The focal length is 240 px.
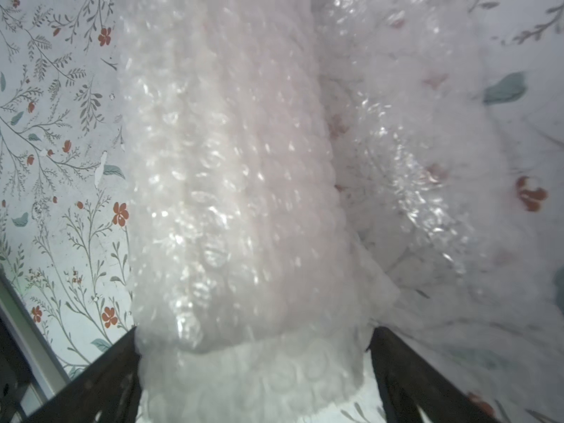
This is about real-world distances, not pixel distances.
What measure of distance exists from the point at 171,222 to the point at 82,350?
8.12 inches

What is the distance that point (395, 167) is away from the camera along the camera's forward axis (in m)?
0.14

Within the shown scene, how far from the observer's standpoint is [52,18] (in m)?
0.24

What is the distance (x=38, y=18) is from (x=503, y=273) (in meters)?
0.47

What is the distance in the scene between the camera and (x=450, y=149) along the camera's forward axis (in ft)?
0.43

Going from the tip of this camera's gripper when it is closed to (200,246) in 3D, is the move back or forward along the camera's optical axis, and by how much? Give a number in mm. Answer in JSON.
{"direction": "back", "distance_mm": 26}

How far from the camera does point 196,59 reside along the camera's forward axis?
79mm

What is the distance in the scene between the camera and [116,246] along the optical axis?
0.18 m

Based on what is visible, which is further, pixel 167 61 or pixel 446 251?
pixel 446 251

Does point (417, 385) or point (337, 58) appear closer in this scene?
point (417, 385)

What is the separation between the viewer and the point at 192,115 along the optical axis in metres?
0.08

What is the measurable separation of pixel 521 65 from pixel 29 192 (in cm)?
39.6

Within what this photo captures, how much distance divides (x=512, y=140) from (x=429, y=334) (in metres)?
0.10

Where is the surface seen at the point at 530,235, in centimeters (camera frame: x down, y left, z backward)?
(1.0, -11.5, -12.2)

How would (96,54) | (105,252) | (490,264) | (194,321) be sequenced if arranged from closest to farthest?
1. (194,321)
2. (490,264)
3. (105,252)
4. (96,54)

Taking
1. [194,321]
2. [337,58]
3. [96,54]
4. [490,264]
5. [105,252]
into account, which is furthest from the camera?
[96,54]

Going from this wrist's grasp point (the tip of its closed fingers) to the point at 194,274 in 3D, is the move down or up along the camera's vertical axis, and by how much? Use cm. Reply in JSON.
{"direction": "up", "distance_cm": 3.2}

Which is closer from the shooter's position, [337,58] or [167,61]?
[167,61]

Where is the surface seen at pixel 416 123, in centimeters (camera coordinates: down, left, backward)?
(-4.5, -7.3, -13.8)

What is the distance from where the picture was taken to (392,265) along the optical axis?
0.441 ft

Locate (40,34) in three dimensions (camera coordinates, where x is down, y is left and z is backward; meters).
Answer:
(-0.188, 0.275, -0.241)

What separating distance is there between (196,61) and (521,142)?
154 millimetres

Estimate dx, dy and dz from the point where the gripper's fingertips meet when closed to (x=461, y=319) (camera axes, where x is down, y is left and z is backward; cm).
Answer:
(0.0, -9.6, -3.0)

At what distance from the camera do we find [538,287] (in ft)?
0.39

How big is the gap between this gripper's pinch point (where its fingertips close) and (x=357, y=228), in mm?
79

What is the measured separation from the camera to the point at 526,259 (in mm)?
121

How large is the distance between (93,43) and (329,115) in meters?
0.25
